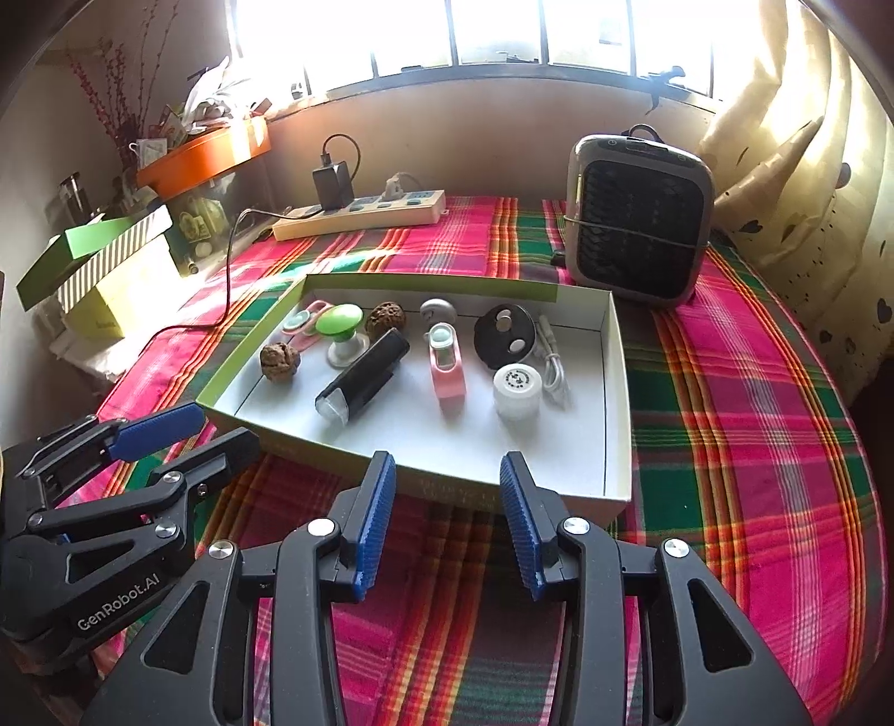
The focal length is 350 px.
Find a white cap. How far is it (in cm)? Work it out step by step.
Position in the image: (517, 381)
Edges: (517, 363), (517, 419)
Size in pixels = 419 − 363 = 56 px
Actual size ≈ 3.1 cm
Distance from the camera = focal length × actual size / size in pixels = 350 × 3.1 / 56 = 19.4 cm
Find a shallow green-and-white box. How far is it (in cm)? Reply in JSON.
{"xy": [448, 452], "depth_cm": 18.0}
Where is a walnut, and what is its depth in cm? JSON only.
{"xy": [280, 359], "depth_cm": 21.1}
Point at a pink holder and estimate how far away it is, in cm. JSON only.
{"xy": [445, 359], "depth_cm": 20.3}
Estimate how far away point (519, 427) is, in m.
0.186
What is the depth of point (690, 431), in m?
0.166
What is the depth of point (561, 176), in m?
0.455
